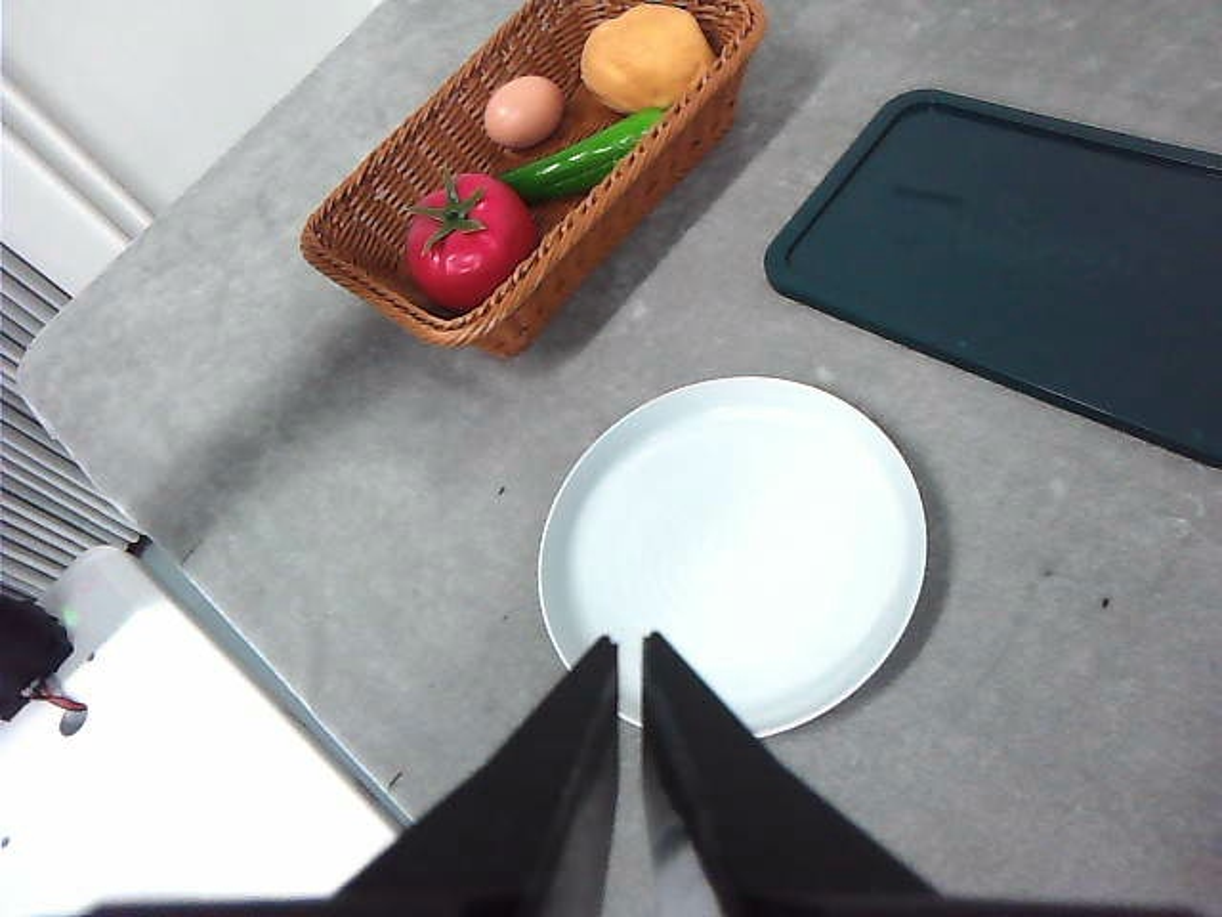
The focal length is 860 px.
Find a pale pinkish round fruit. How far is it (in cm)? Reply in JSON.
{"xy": [526, 109], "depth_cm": 57.5}
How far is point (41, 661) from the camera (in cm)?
51.8
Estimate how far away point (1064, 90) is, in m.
0.492
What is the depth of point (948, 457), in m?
0.408
